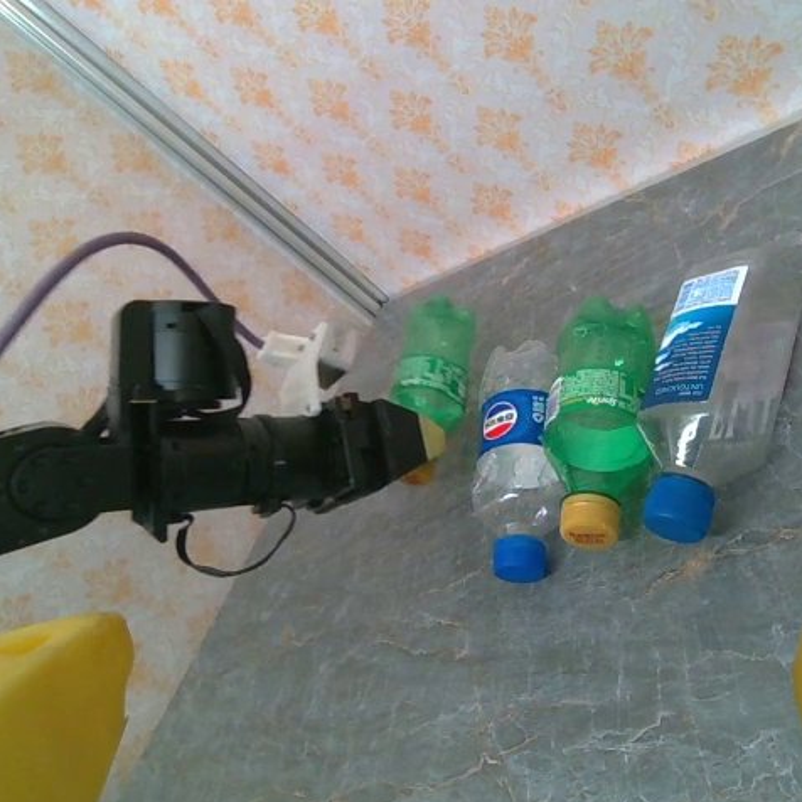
Question: Suppose you drive the end effector forward by 500 millimetres. Would you still come up short of the green bottle seen at column 597, row 450?
Answer: no

Question: How far is the green bottle seen at column 597, row 450 laterally from where the fingertips are?
Answer: right: 71 millimetres

